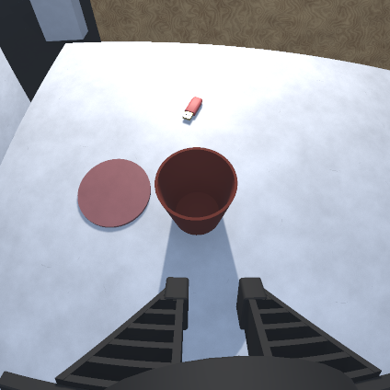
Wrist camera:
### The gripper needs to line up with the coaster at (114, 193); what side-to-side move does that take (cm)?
About 11.1 centimeters left.

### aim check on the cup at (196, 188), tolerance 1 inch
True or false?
false

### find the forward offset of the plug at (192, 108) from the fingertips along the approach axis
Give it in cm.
Still 36.6 centimeters.

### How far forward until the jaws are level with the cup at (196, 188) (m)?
Roughly 0.268 meters ahead of the tips.

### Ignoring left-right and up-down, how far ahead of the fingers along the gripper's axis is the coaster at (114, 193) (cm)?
Close to 27.2 centimeters.

